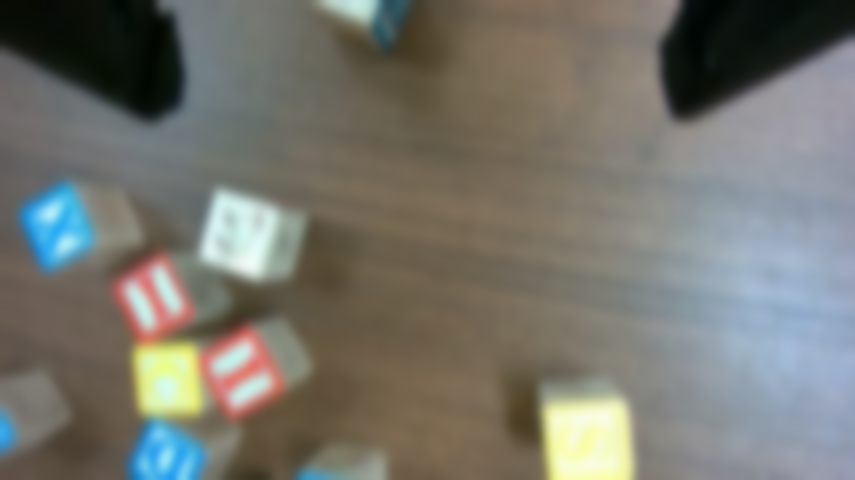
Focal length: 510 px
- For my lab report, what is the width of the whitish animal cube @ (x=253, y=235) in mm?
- 39 millimetres
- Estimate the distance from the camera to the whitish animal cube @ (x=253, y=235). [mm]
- 199 millimetres
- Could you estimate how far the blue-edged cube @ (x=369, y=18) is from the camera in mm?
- 185 millimetres
